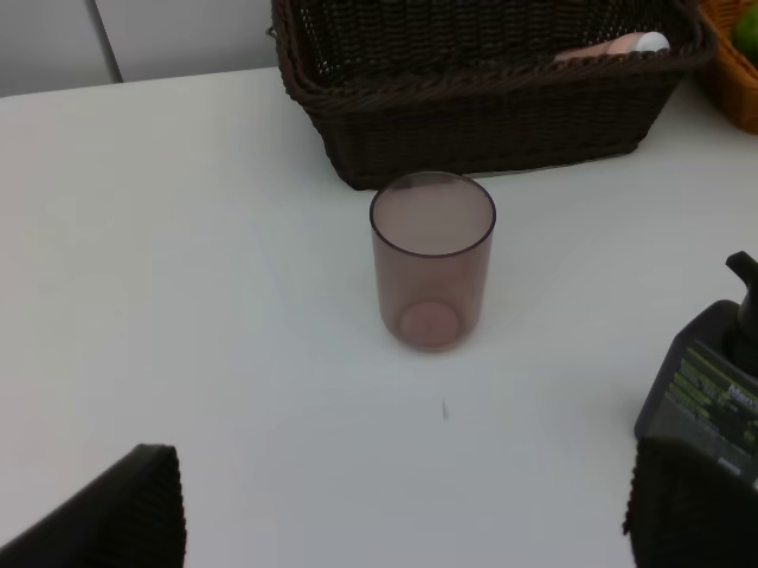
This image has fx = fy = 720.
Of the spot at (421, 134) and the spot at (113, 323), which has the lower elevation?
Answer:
the spot at (113, 323)
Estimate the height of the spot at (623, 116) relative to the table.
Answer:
1.9 inches
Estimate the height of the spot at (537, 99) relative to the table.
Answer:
3.1 inches
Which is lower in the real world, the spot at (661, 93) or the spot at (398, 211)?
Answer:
the spot at (661, 93)
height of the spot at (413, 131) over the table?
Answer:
2.5 inches
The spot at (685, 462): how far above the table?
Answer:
11.1 inches
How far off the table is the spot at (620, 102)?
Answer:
2.5 inches
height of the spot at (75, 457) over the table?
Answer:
0.0 inches
